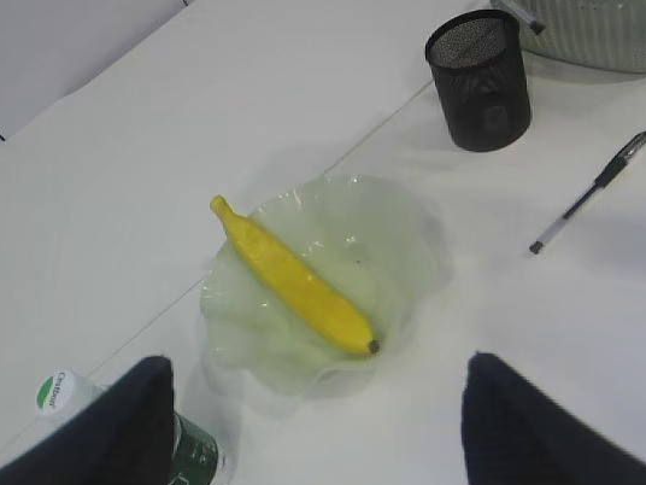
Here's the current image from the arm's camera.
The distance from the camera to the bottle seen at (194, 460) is 43.7 cm.
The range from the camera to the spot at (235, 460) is 49.3 cm.
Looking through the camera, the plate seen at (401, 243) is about 53.3 cm away.
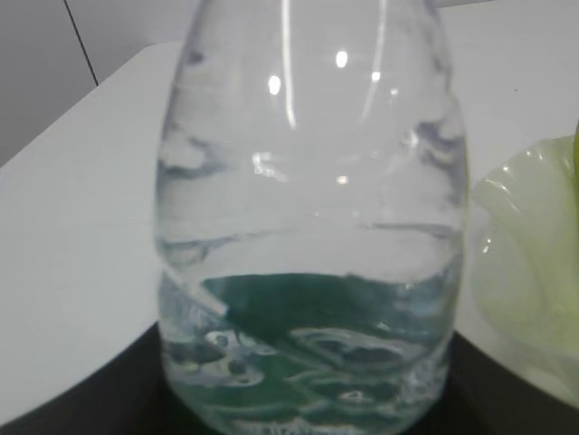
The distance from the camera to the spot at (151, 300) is 25.5 cm.
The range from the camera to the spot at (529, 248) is 20.2 cm.
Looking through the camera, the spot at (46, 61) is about 85.6 cm away.
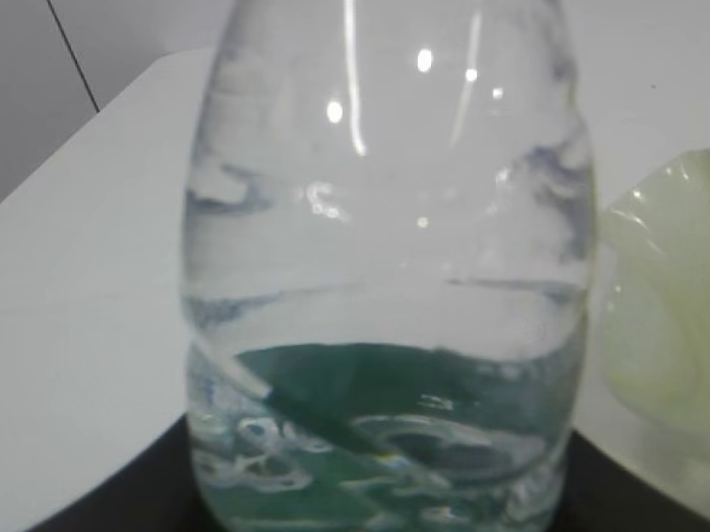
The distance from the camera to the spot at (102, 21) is 80.7 cm.
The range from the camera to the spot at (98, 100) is 87.1 cm.
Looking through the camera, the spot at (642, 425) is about 19.7 cm away.
